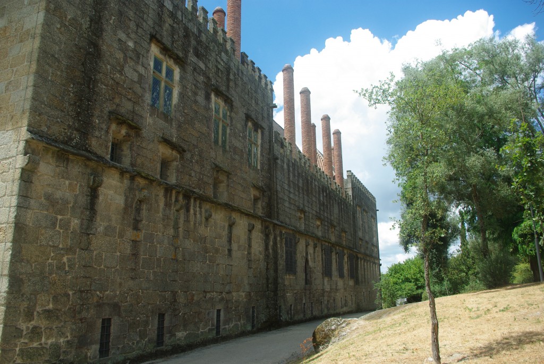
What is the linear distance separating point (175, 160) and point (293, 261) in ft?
36.0

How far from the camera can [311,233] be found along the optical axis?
2441 centimetres

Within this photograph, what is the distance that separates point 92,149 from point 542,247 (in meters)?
20.6

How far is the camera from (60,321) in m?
8.20

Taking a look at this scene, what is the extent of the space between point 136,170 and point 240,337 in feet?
25.7

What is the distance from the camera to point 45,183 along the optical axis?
8.30 meters

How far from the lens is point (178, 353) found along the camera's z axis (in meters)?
11.6

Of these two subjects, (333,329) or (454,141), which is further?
(454,141)

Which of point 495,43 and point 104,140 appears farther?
point 495,43

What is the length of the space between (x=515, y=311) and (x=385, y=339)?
13.3 feet

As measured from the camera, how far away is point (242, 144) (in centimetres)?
1712

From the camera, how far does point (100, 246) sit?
368 inches

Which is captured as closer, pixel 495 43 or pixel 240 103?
pixel 240 103

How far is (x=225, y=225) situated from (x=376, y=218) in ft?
114

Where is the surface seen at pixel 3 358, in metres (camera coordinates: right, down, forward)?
(-4.58, 3.03, 7.12)

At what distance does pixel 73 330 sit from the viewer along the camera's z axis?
8477mm

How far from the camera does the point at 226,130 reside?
52.5 ft

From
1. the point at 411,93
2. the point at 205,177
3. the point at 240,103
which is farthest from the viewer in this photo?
the point at 240,103

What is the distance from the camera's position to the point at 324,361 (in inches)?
352

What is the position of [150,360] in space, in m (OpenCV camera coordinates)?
(-3.06, 4.50, 10.50)

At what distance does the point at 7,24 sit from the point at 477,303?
50.2 ft

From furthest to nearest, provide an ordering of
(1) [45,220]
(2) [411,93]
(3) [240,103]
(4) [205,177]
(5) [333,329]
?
(3) [240,103] → (4) [205,177] → (5) [333,329] → (2) [411,93] → (1) [45,220]

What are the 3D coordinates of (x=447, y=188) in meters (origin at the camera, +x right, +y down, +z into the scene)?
(8.55, 0.31, 20.27)
